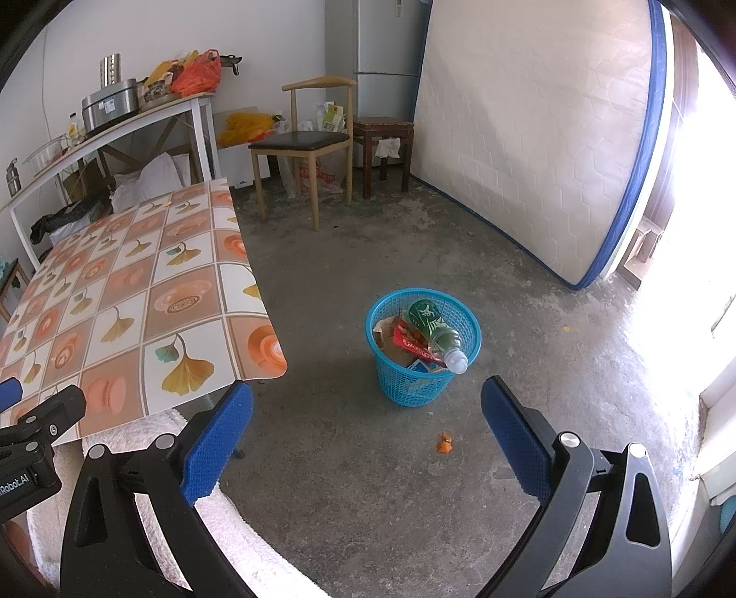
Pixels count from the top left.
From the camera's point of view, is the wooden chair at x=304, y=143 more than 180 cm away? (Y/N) N.
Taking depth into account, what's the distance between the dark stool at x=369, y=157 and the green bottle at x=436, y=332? About 124.0 cm.
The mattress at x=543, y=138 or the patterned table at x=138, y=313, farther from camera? The mattress is farther.
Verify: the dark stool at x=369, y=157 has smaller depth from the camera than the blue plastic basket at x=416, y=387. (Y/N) N.
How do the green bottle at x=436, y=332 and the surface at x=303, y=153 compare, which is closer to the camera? the green bottle at x=436, y=332
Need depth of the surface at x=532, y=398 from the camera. About 67.9 cm from the camera.
